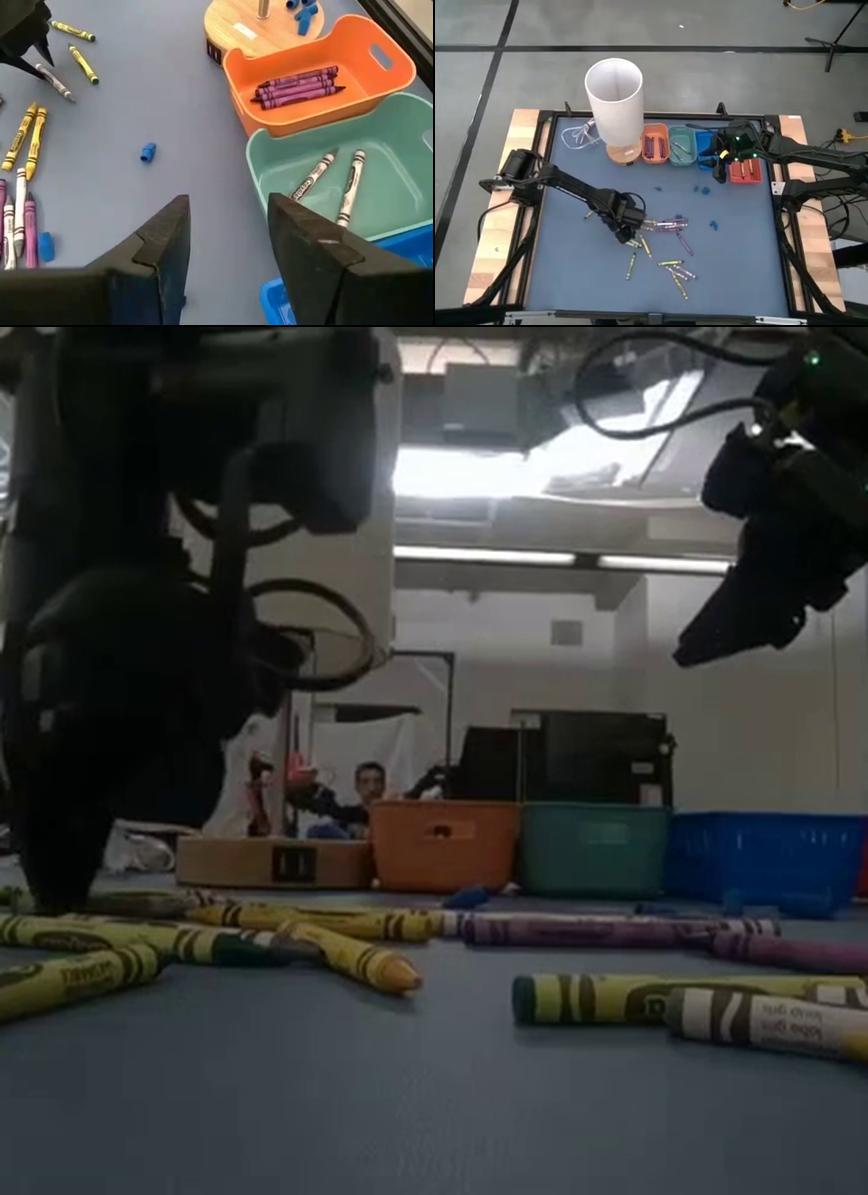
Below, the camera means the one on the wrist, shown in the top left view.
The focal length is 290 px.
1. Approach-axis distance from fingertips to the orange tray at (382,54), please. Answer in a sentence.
The approach depth from the fingertips to the orange tray at (382,54) is about 8.0 inches.
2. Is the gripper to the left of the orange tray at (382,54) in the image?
Yes
